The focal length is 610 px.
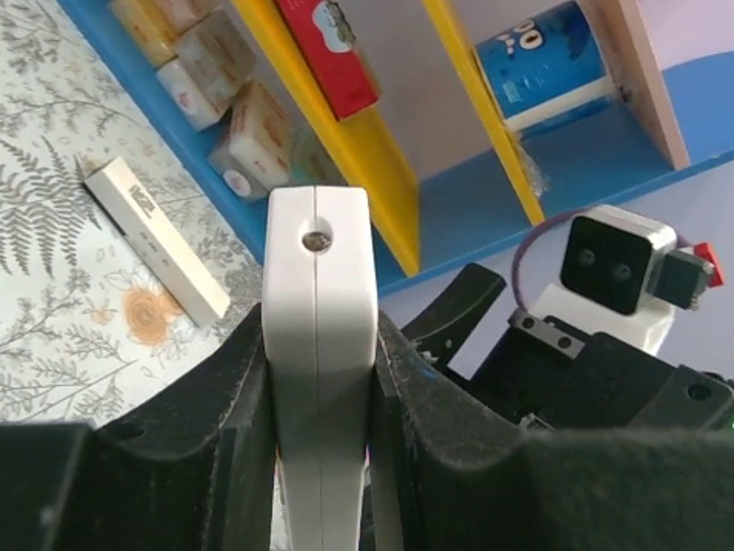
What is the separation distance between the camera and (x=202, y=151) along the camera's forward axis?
58.2 centimetres

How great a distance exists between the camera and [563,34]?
0.538 m

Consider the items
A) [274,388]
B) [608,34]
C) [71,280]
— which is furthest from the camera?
[608,34]

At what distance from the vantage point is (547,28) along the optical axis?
54.5 cm

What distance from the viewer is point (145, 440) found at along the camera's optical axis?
70 mm

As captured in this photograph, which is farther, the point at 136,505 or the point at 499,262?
the point at 499,262

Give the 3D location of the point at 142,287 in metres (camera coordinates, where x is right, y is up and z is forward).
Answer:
(-0.173, -0.009, 0.454)

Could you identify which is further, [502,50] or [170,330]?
[502,50]

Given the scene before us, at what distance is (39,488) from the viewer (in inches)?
1.27

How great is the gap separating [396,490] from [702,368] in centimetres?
78.0

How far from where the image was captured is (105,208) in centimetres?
44.5

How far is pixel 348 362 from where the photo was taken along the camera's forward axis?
0.105 meters

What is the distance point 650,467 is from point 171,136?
570 millimetres

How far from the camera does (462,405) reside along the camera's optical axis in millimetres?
88

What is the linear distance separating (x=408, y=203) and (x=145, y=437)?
2.100 ft

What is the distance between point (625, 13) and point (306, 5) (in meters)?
0.261

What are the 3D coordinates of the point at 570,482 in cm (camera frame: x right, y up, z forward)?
(1.1, -1.1, 3.4)

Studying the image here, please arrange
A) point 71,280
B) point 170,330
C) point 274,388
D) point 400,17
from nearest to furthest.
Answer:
1. point 274,388
2. point 71,280
3. point 170,330
4. point 400,17

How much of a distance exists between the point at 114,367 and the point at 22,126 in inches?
7.04

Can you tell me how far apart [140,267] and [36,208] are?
0.094m

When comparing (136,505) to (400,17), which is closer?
(136,505)

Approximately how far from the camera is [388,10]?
0.755 meters

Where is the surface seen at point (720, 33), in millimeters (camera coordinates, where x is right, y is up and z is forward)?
(383, 263, 661)
